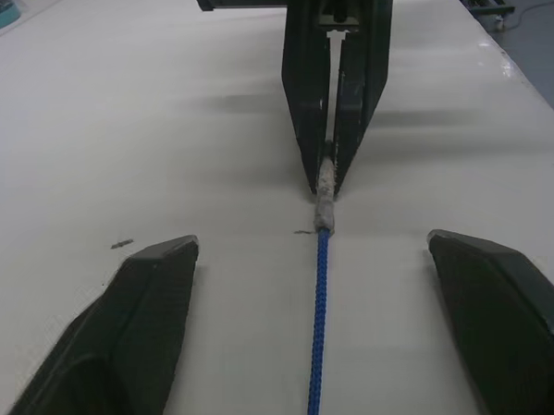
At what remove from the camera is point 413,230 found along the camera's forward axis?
11.3 centimetres

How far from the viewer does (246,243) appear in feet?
0.382

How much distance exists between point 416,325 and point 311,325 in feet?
0.088

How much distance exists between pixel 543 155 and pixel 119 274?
147mm

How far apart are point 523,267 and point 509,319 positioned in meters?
0.011

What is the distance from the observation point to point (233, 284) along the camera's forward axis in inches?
4.19

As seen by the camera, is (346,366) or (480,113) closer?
(346,366)

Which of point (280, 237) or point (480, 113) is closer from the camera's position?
point (280, 237)

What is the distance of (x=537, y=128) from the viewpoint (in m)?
0.145

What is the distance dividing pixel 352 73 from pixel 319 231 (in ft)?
0.171

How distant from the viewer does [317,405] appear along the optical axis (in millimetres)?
81

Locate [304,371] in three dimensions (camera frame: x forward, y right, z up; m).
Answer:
(0.087, 0.007, -0.039)

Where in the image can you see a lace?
(320, 267)

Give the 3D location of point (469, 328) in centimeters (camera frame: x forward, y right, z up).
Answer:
(7.9, 4.2, -2.7)

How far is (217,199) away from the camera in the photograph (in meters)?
0.133

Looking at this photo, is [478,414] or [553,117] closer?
[478,414]

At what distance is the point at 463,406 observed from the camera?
0.077 m

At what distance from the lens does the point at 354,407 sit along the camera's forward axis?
80mm
